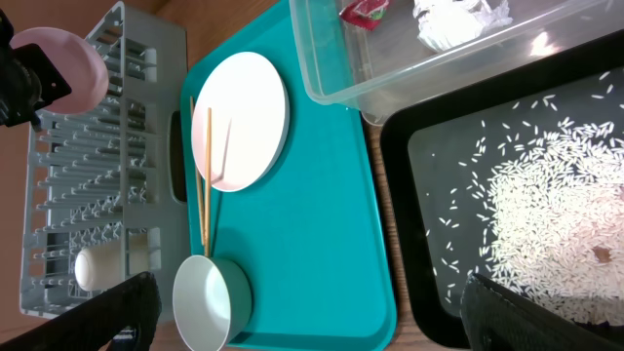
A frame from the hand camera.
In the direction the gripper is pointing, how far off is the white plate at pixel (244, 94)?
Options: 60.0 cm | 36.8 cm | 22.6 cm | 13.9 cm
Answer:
36.8 cm
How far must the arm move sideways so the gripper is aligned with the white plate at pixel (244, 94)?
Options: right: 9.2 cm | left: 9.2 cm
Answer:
left: 9.2 cm
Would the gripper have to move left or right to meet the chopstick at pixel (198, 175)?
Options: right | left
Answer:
left
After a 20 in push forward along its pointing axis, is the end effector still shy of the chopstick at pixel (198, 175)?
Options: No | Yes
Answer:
No
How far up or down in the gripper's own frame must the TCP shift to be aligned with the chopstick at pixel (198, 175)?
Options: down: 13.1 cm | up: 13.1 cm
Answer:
down: 13.1 cm
